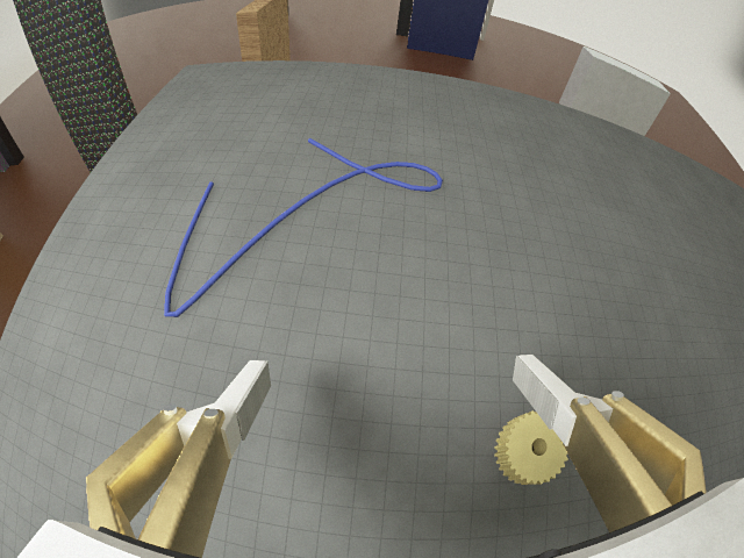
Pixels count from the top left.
Input: Distance of point (391, 433) from the gripper fingertips?
Output: 4.7 centimetres
Input: Which one's closer to the fingers, the gear or point (594, 371)?
Output: the gear
Input: For this frame, decide whether the end effector is aligned with point (437, 357) to within 2 centimetres. (yes/no)
Output: no
Input: Estimate how much forward motion is left before the fingertips come level with point (437, 357).
Output: 4.7 centimetres
